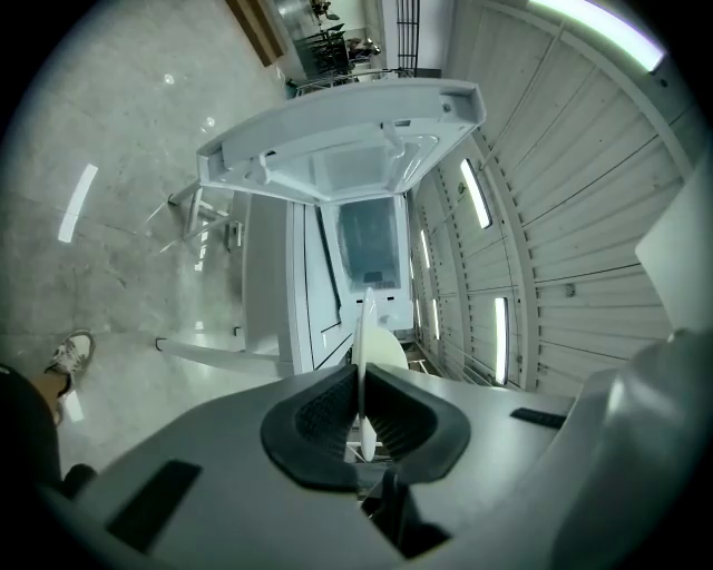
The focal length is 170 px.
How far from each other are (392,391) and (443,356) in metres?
4.960

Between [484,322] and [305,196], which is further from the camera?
[484,322]

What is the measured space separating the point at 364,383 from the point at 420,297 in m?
4.519

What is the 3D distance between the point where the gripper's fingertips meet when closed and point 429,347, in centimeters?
487.1

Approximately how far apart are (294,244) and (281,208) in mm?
95

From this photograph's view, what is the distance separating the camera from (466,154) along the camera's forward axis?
214.0cm

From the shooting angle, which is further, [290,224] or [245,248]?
[245,248]

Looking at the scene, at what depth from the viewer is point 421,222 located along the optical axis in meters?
4.186

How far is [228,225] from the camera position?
91.0cm

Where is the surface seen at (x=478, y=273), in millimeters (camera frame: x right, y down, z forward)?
(2257, -193, 2752)

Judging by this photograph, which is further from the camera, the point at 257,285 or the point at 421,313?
the point at 421,313

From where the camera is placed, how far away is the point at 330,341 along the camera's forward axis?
18.36 inches

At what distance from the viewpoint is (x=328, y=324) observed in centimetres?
46.5

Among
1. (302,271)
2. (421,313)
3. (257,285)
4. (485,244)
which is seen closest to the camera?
(302,271)

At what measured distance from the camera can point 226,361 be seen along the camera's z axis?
35.7 centimetres

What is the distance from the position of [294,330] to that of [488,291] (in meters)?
3.242

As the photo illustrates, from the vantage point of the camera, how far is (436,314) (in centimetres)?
410.6

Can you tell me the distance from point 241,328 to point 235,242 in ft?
1.861

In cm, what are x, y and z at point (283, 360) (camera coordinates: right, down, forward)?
(-15.5, 16.1, 31.8)

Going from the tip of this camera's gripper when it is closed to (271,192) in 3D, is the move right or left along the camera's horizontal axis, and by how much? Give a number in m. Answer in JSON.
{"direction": "left", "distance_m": 0.127}

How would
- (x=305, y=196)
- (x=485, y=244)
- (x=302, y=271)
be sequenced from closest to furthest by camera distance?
(x=305, y=196) < (x=302, y=271) < (x=485, y=244)

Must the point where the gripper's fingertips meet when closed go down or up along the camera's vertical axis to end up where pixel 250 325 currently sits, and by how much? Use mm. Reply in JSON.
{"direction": "down", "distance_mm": 59}

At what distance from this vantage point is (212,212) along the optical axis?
729 millimetres

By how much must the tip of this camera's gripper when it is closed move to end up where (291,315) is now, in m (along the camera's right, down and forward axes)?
(-0.134, 0.008, 0.194)

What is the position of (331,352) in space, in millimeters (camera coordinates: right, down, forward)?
(-75, 198, 460)

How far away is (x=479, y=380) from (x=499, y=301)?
1.949 m

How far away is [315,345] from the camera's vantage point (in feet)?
1.198
